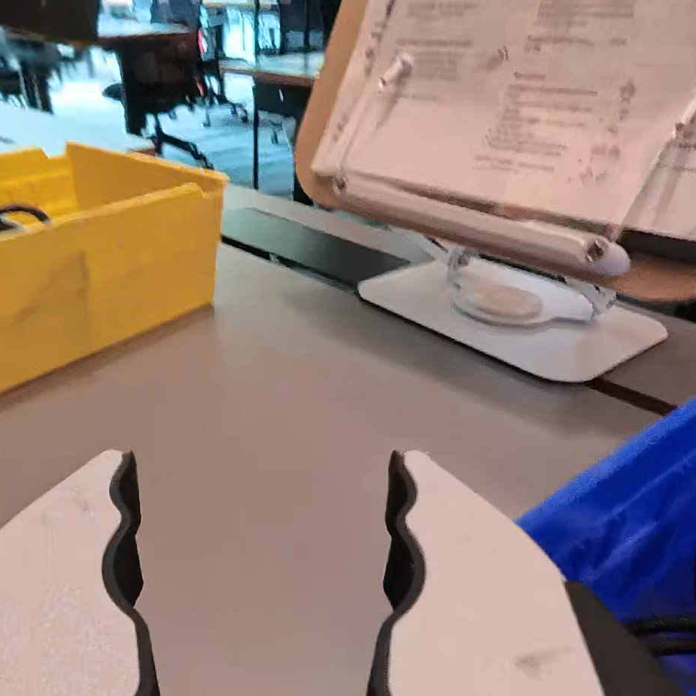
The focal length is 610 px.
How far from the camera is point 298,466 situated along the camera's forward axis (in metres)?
0.35

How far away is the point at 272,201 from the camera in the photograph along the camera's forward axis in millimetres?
867

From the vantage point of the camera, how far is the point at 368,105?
511 mm

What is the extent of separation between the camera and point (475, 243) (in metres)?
0.45

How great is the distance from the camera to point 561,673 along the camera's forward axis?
0.239 ft

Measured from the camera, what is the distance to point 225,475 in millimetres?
340
